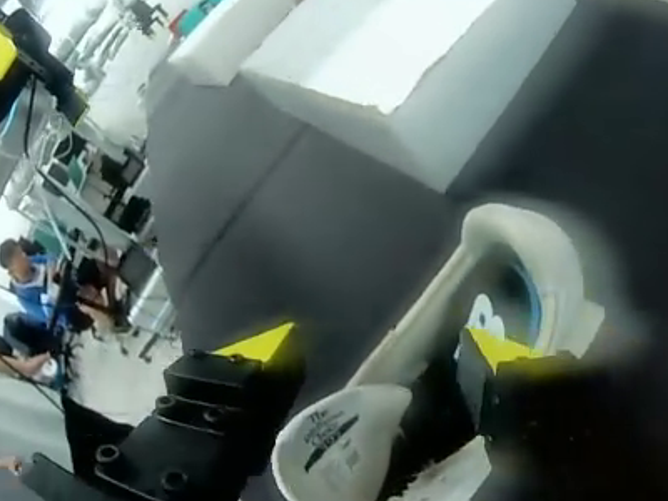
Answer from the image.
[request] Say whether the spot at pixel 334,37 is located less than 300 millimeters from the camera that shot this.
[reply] nope
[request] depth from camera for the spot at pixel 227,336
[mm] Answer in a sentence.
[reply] The camera is 403 millimeters from the spot at pixel 227,336.
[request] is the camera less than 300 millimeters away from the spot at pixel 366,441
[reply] yep
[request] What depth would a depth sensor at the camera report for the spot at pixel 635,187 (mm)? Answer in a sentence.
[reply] I'd say 180 millimeters.
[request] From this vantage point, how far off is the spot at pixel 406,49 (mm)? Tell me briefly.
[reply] Roughly 400 millimeters from the viewpoint.
